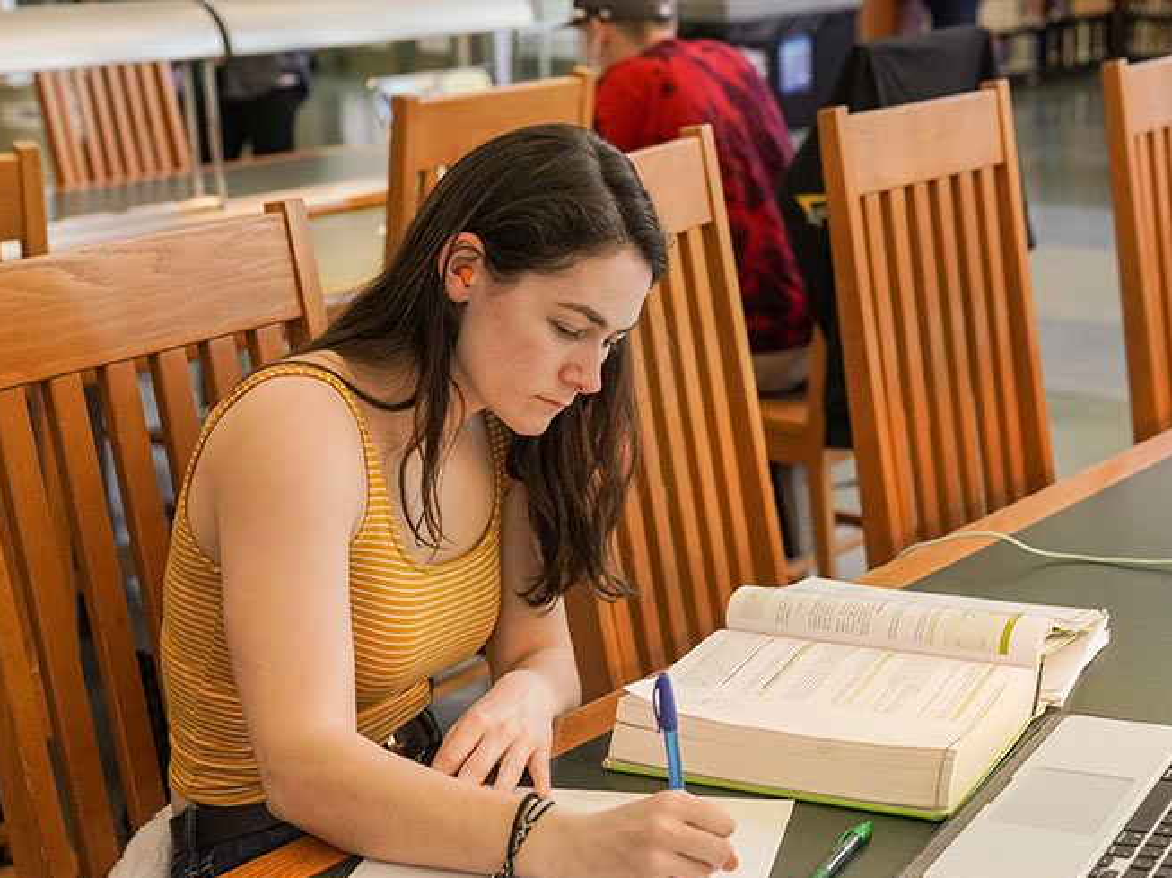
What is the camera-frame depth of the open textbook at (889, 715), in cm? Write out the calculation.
Edges: (607, 765), (1108, 618)
Real size across the view ≈ 35.7 cm
Size in the image = √((1108 − 607)² + (765 − 618)²) = 522 px
Focal length ≈ 1750 px
Depth = focal length × real size / size in the image = 1750 × 35.7 / 522 = 119.7 cm
